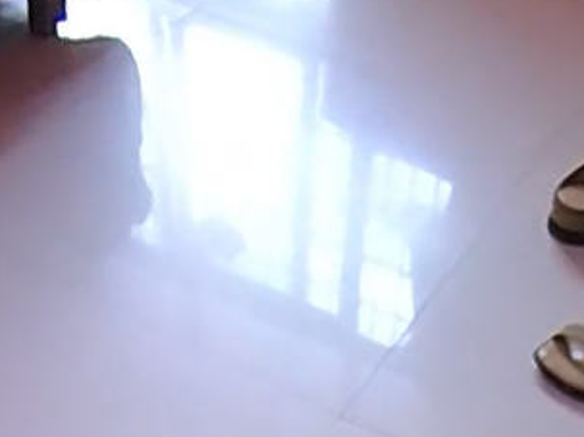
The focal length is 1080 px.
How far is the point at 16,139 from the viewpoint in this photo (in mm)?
1366

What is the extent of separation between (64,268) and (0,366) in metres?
0.14

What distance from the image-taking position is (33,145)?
4.509ft

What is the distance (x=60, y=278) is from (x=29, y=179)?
0.422 ft

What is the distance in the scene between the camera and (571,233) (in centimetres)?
125.7

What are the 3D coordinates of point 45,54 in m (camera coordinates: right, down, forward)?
(-0.340, -0.226, 1.498)

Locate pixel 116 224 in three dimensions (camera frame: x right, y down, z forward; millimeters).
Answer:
(-231, 8, 1429)

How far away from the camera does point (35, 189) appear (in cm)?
135.8

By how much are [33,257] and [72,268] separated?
0.05 meters

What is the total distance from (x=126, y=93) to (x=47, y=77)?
10.7cm

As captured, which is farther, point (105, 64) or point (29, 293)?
point (105, 64)

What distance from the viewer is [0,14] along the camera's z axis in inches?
64.84

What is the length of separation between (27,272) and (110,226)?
133 millimetres

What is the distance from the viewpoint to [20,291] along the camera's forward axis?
1.33 metres

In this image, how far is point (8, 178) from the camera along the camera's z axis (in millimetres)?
1346

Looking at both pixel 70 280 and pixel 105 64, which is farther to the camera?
pixel 105 64

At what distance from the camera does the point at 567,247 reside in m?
1.27

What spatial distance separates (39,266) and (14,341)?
0.327 ft

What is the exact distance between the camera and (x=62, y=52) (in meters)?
1.52

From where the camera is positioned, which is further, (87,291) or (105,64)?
(105,64)

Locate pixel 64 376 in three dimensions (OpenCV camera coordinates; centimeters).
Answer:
(-26.1, 18.2, 124.9)
